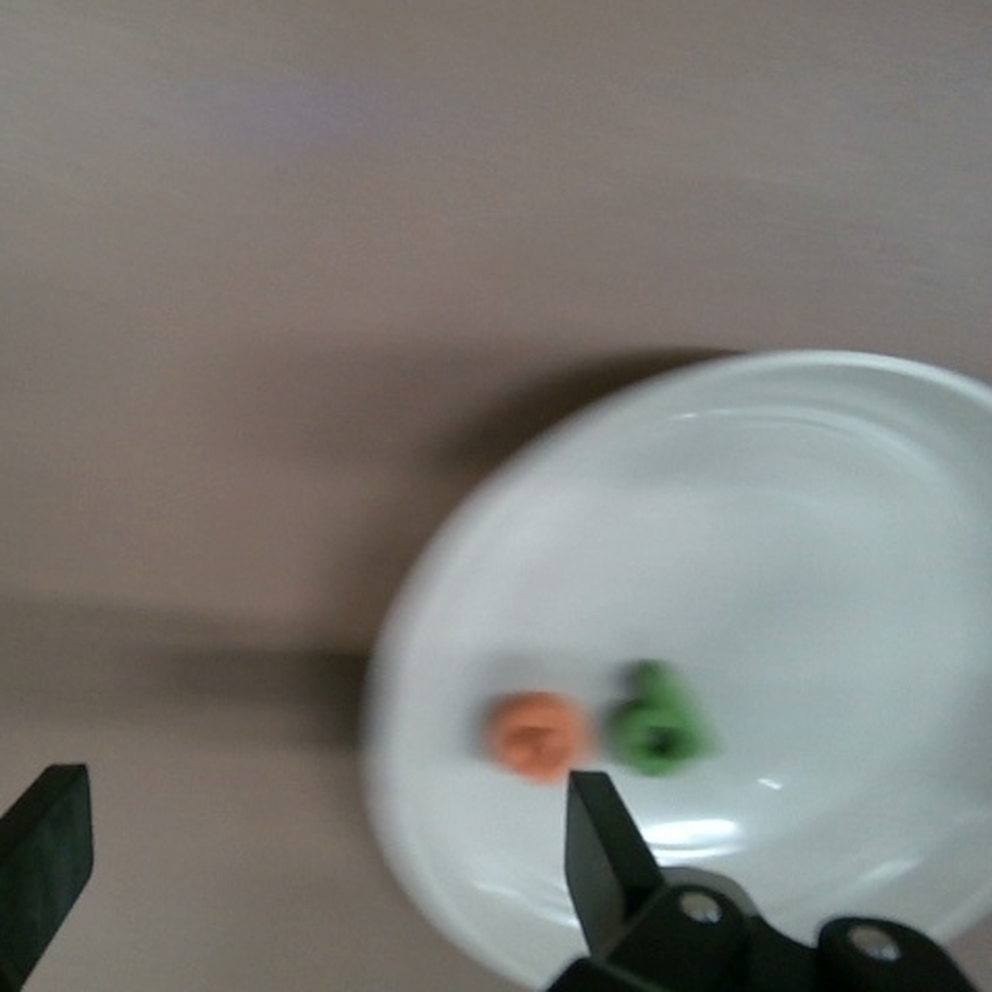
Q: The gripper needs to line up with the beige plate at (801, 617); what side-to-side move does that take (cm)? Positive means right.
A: +12.6
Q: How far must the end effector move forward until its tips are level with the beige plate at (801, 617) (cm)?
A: 6.0
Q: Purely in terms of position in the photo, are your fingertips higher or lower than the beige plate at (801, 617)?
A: lower
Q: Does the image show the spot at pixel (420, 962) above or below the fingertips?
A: below
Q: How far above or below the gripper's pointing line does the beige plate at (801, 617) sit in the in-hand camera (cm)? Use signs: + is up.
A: +1.9
